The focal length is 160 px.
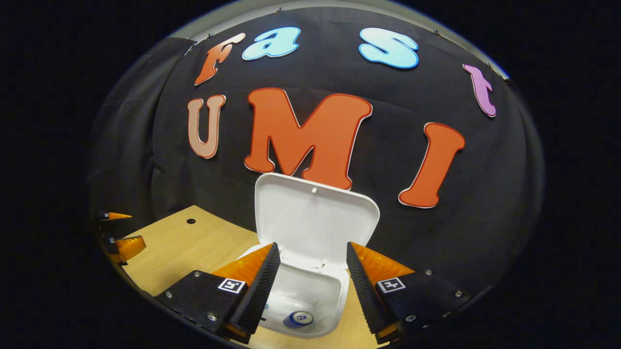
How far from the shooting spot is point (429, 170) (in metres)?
0.34

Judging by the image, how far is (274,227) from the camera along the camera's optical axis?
9.43 inches

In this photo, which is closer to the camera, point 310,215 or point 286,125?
point 310,215

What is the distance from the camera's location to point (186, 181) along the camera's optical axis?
0.63 meters

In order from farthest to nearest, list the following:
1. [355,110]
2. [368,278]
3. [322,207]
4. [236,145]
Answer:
[236,145] → [355,110] → [322,207] → [368,278]

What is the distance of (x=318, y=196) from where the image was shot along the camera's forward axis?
0.20 meters

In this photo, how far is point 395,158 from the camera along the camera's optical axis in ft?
1.19

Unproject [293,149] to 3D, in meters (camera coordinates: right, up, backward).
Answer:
(-0.049, 0.088, -0.404)

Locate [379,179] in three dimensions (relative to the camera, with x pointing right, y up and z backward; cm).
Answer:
(18.6, -0.3, -39.7)

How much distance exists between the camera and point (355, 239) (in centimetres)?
20.2

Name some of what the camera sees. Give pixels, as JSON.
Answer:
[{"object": "bin", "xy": [318, 300]}]

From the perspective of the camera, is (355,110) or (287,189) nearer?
(287,189)

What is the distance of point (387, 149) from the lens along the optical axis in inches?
14.06

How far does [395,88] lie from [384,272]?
16.50 inches

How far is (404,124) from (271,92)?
0.36 meters

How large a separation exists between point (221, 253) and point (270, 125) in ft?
1.86

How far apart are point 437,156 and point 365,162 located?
21.9 centimetres

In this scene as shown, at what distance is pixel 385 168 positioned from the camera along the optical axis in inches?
14.95
